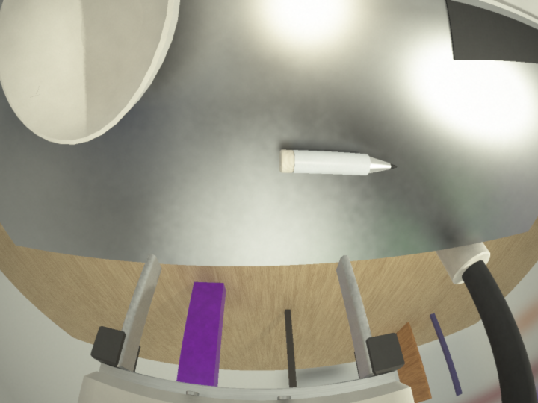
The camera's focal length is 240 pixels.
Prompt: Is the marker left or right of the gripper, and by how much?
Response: right by 62 mm

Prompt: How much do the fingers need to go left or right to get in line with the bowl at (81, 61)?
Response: left by 139 mm

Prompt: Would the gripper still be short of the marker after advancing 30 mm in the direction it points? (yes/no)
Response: yes

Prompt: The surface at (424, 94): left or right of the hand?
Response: right

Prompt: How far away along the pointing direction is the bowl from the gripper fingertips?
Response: approx. 87 mm

